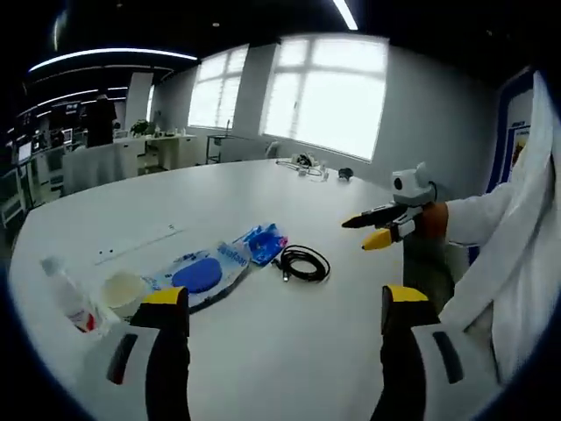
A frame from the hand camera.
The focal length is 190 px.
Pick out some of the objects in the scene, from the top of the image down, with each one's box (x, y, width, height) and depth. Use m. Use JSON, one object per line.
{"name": "green potted plant", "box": [131, 119, 24, 18], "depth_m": 2.364}
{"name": "small black device", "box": [338, 168, 15, 13], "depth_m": 1.503}
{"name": "blue plastic package", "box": [234, 224, 54, 42], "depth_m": 0.467}
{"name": "coiled black cable", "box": [273, 245, 57, 37], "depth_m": 0.445}
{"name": "blue oval object", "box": [172, 258, 51, 37], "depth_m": 0.321}

